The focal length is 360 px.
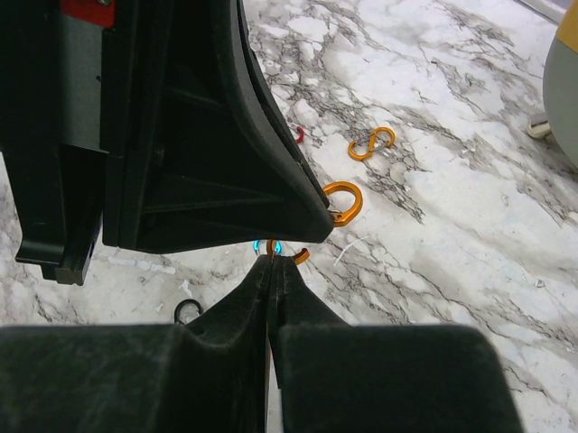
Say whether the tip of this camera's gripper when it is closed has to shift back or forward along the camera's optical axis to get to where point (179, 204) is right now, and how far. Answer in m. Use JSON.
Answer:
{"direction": "back", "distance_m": 0.039}

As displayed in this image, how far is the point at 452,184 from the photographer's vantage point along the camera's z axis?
0.331 metres

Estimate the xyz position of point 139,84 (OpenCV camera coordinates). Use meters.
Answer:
(-0.031, -0.027, 0.072)

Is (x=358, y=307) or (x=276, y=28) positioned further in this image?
(x=276, y=28)

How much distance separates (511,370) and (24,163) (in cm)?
30.8

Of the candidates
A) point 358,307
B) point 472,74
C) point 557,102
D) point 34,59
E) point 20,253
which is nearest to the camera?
point 34,59

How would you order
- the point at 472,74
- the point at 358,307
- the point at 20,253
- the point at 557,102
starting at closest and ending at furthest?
the point at 20,253
the point at 358,307
the point at 557,102
the point at 472,74

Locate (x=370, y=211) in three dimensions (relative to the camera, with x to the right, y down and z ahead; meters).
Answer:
(0.072, -0.006, 0.320)

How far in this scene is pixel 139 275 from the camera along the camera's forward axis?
0.300m

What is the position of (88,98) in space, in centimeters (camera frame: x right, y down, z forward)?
(-3.8, -2.3, 6.7)

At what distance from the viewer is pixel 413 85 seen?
39.3 centimetres

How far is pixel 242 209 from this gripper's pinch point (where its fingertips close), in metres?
0.029

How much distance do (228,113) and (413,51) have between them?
15.85 inches

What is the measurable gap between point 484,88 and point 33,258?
0.435m

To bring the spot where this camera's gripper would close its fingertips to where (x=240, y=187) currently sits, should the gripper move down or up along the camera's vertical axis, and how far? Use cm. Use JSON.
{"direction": "up", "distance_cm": 2.9}

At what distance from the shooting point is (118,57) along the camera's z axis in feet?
0.202

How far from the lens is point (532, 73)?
396 mm

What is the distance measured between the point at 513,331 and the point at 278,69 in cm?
34.8

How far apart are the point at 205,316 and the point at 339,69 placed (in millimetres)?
386

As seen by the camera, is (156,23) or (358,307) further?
(358,307)

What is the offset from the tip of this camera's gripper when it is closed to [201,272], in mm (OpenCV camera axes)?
(-68, 28, 149)

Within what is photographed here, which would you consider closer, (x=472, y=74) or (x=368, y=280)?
(x=368, y=280)

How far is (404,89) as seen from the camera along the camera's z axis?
0.391 metres

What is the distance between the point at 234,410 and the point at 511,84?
1.496 feet

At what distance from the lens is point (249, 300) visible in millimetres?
94

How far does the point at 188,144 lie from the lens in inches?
4.09

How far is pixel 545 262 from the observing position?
292 millimetres
